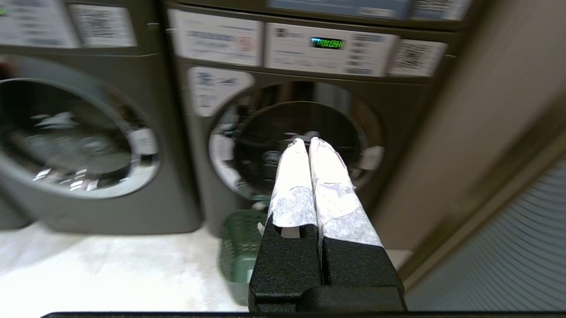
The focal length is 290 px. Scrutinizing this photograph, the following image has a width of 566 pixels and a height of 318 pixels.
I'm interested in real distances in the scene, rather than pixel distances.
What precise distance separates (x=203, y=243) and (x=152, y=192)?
35.6cm

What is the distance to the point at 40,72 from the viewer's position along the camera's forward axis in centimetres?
69.7

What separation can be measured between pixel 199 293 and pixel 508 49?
1246mm

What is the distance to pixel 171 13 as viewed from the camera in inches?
24.21

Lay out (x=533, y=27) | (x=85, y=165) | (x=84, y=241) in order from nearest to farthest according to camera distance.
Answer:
1. (x=533, y=27)
2. (x=85, y=165)
3. (x=84, y=241)

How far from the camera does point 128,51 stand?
2.222 feet

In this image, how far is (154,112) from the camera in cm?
81.3

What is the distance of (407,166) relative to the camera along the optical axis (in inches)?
38.27

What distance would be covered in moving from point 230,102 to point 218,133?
0.118 m

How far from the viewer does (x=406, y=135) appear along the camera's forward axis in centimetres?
88.1

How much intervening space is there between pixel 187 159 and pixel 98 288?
644 millimetres

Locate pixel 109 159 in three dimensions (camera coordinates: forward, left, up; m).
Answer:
(0.932, 0.567, 0.002)

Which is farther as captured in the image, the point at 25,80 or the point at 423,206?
the point at 423,206

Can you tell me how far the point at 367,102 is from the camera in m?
0.769

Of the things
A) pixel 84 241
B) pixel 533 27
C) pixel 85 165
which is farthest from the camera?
pixel 84 241

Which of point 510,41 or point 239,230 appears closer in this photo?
point 510,41

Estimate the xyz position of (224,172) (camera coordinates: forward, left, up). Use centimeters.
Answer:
(95.8, 19.9, -4.2)

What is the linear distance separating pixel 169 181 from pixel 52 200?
45.2 cm

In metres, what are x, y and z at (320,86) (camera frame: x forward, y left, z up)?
(0.728, -0.091, 0.183)

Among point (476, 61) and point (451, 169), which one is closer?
point (476, 61)

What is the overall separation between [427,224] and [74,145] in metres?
1.311

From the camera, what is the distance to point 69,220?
1157 mm

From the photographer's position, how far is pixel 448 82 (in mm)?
767
